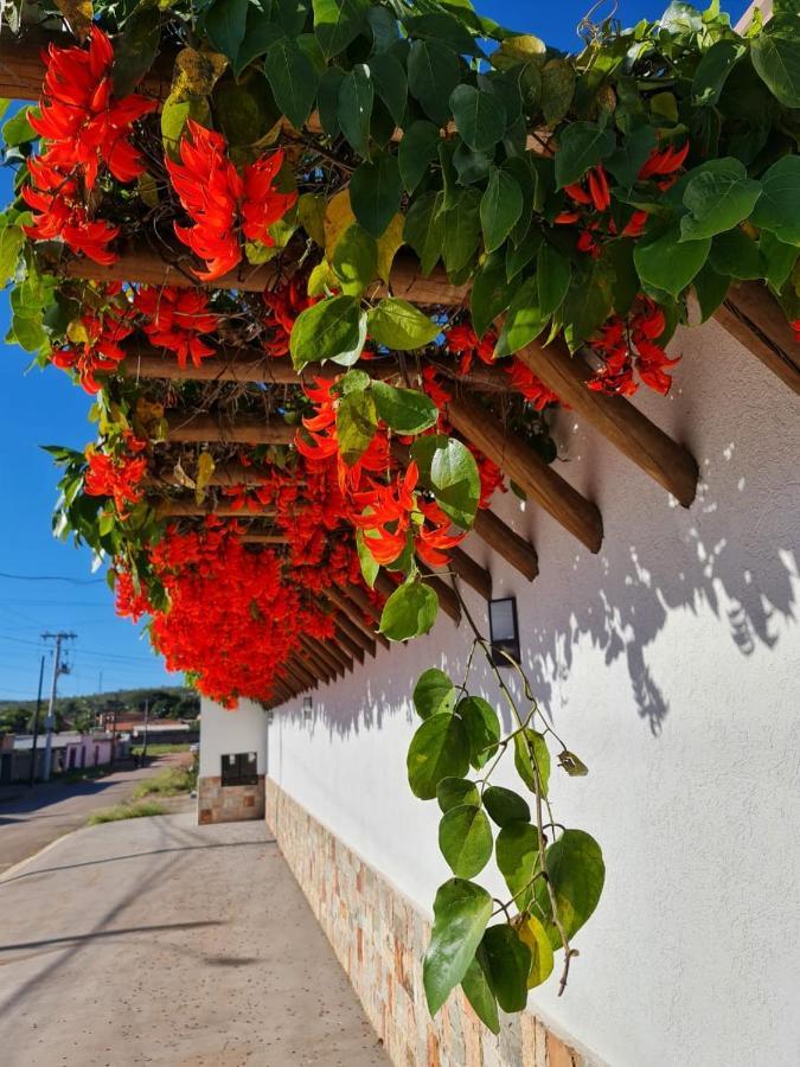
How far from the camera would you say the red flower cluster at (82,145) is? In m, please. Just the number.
1.83

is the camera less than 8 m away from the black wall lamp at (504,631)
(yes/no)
Yes

